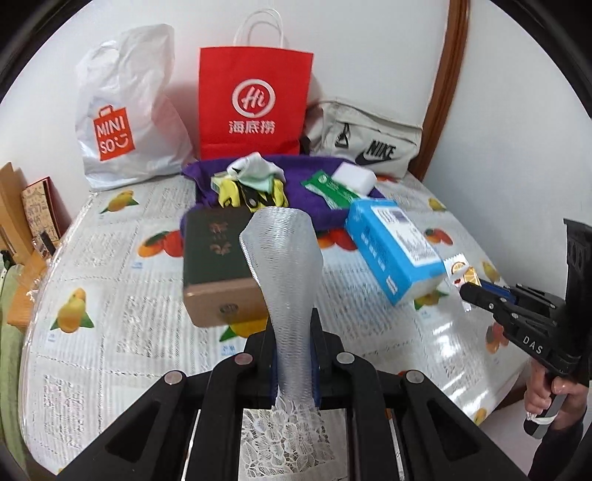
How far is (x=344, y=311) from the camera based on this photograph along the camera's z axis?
25.7 cm

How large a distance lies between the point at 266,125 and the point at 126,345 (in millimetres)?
457

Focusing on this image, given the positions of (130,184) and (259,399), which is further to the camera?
(130,184)

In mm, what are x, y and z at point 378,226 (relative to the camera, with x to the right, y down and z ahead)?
(114, -40, 286)

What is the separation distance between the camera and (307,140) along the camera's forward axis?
0.500 meters

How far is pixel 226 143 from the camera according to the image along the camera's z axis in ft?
1.418

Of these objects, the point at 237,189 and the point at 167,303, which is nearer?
the point at 167,303

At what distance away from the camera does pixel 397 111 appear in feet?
1.864

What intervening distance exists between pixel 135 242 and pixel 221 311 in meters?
0.194

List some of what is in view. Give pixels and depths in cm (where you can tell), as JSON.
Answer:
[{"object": "white foam net sleeve", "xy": [285, 259]}, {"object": "dark box", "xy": [214, 255], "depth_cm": 20.5}, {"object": "green packet", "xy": [333, 188], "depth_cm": 40.8}, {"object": "tablecloth", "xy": [110, 296], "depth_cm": 21.1}, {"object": "white sponge block", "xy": [353, 177], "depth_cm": 40.2}, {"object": "purple cloth", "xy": [326, 211], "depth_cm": 32.4}]

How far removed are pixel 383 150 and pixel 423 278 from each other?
1.316 feet

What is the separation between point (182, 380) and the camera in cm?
6.1

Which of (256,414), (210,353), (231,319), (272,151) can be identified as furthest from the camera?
(272,151)

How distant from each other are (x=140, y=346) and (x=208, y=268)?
0.116m

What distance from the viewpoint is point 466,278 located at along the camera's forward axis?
0.172 m

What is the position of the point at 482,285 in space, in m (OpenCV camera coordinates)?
(0.186, 0.028, 0.164)

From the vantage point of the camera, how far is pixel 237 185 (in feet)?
1.062

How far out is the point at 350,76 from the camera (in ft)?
1.526
